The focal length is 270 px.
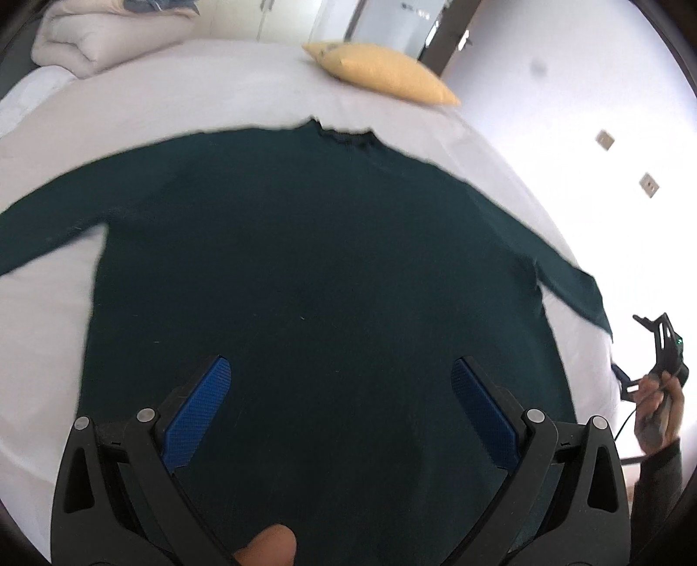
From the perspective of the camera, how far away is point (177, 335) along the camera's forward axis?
0.205 meters

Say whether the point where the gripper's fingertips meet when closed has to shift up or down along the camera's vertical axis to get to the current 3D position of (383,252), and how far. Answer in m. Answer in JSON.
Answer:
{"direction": "up", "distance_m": 0.072}

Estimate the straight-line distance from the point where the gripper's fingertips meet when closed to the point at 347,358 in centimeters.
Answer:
12.4

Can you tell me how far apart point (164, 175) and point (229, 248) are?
0.174m

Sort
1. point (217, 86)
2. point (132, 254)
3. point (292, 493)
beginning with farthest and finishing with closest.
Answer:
point (217, 86), point (132, 254), point (292, 493)

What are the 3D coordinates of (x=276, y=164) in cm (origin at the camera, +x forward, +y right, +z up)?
(35.8, -8.9, 17.2)

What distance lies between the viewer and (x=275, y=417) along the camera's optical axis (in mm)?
200

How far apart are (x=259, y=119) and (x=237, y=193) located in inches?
10.58

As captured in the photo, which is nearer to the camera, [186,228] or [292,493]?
[292,493]

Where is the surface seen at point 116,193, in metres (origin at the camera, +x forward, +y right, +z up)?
(0.259, -0.300, 0.122)

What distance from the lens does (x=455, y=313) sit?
30.4cm

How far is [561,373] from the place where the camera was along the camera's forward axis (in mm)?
300

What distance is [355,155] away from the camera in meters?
0.414

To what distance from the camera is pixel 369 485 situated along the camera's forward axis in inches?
7.24

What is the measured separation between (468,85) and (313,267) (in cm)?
222.1

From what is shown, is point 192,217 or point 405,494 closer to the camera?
point 405,494

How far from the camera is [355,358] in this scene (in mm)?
250

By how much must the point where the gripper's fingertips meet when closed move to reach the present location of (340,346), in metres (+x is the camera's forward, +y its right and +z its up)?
(0.122, 0.002, -0.025)

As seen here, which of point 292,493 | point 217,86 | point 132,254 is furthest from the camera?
point 217,86

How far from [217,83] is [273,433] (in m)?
0.826

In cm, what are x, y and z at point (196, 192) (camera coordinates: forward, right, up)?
(29.9, -18.2, 11.7)

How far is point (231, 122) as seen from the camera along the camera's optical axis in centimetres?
43.2

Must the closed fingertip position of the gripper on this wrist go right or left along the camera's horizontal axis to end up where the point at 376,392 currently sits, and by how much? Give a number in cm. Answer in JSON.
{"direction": "right", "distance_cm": 3.6}

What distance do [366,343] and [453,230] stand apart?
23.8cm

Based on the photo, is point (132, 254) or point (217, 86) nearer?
point (132, 254)

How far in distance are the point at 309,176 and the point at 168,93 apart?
1.728ft

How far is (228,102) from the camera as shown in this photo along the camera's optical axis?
487 millimetres
